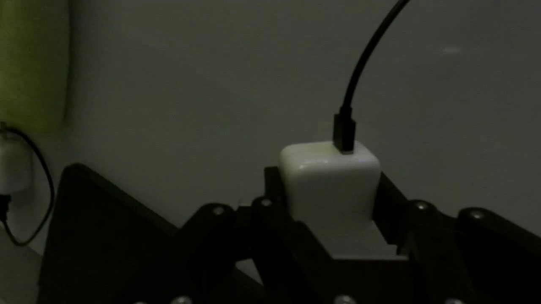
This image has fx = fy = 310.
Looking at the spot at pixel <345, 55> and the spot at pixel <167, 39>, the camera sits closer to the spot at pixel <345, 55>.
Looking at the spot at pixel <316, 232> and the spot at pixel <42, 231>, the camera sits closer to the spot at pixel <316, 232>.
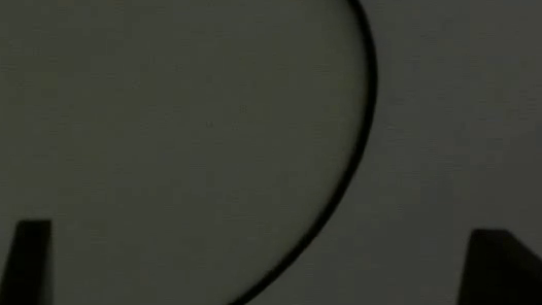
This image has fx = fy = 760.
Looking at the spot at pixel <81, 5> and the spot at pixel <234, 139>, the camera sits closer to the spot at pixel <81, 5>.
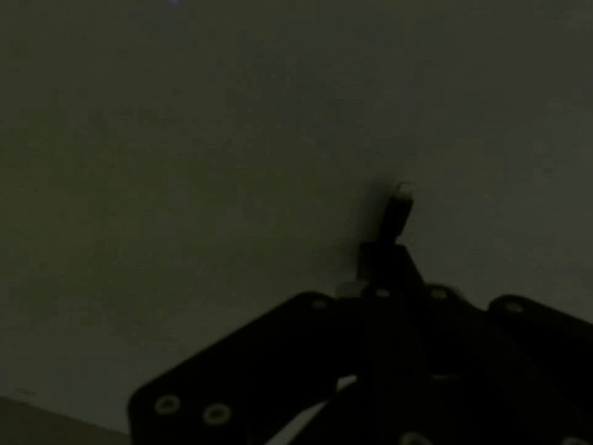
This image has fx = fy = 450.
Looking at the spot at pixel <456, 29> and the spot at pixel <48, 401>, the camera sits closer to the spot at pixel <456, 29>.
